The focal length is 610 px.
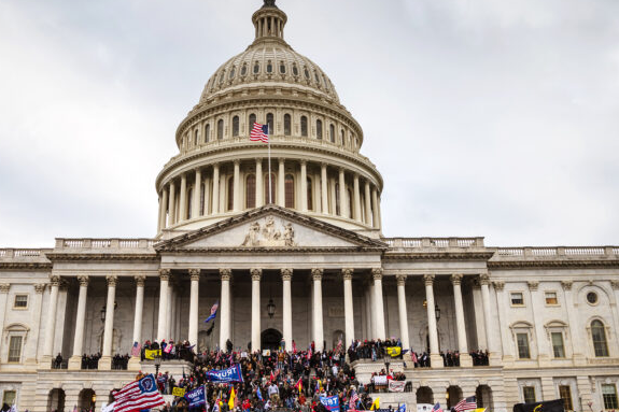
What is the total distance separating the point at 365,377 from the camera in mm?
38919

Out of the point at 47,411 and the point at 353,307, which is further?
the point at 353,307

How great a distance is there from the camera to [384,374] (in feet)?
120

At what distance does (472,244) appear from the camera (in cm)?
5069

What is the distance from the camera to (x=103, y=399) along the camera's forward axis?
4111cm

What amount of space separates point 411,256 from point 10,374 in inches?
1299

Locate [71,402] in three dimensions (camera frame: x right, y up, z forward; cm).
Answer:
(-1663, -1378, 4147)

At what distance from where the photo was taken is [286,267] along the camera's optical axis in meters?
46.1

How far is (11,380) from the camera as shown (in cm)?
4606

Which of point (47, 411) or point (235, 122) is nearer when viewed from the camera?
point (47, 411)

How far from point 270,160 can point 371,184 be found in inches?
519

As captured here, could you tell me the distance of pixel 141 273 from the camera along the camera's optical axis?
4715 centimetres

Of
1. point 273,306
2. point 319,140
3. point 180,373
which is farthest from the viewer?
point 319,140

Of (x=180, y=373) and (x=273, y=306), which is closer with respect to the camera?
(x=180, y=373)

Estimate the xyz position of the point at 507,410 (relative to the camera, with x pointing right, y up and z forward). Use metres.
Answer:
(14.58, -15.11, 45.92)

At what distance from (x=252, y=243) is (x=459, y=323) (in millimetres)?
17099

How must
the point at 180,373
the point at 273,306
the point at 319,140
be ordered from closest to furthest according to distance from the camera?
the point at 180,373 → the point at 273,306 → the point at 319,140

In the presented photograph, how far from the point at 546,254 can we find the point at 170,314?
104 ft

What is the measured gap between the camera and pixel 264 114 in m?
67.4

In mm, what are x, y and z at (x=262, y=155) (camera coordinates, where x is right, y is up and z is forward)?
(-4836, 5146, 61983)

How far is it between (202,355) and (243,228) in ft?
33.4

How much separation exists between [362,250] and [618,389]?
23.3 metres

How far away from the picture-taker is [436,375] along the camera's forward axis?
44222 millimetres
